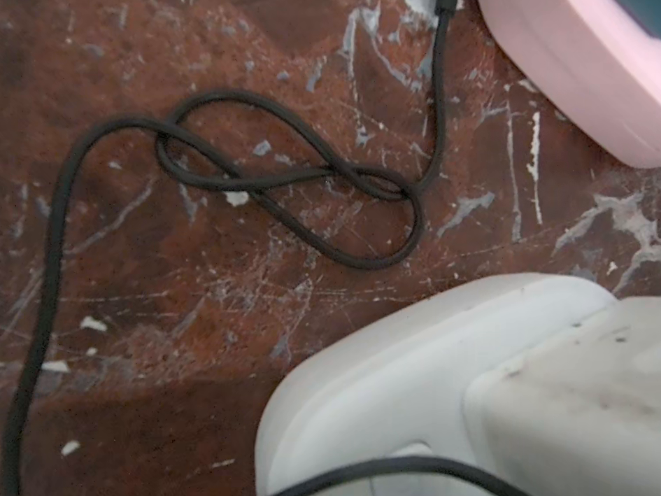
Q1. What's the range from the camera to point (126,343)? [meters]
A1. approx. 0.108 meters

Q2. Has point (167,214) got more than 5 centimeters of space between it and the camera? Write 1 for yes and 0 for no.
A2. 1

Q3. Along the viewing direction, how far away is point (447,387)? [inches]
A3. approx. 3.9 inches

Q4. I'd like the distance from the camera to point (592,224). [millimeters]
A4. approx. 153 millimeters

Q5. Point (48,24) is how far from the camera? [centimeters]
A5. approx. 10.4 centimeters

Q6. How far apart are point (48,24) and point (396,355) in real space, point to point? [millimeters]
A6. approx. 99 millimeters

